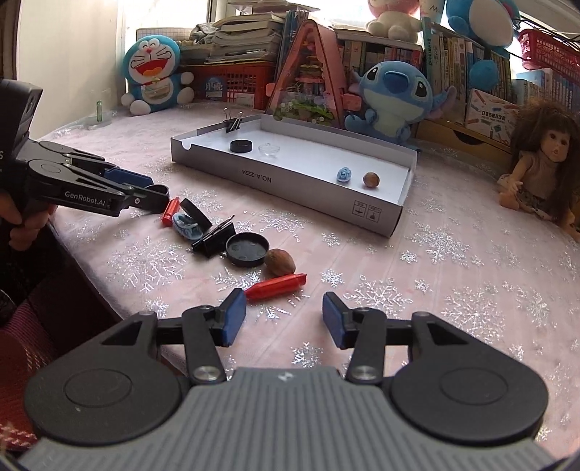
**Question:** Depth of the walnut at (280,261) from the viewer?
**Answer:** 18.7 cm.

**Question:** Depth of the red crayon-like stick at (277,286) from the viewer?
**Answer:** 17.3 cm.

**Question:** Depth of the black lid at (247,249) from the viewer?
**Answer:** 20.5 cm.

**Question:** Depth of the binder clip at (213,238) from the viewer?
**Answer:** 19.9 cm.

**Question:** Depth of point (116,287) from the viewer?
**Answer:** 16.1 cm.

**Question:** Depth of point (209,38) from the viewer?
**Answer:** 63.0 cm.

